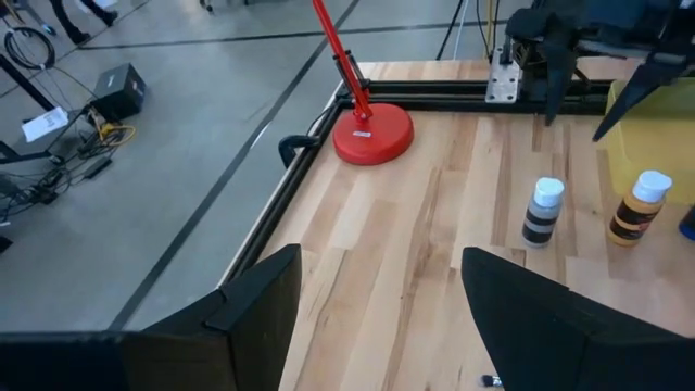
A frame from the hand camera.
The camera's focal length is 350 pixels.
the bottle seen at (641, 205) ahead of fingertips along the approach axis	250 millimeters.
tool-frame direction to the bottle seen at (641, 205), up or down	Down.
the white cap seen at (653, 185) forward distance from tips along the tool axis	242 millimeters.
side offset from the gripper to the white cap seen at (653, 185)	Right: 297 millimeters.
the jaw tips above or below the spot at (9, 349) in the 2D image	Above.
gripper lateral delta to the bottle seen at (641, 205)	Right: 298 millimeters.
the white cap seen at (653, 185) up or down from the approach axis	Down.
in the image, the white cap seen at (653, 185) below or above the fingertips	Above.
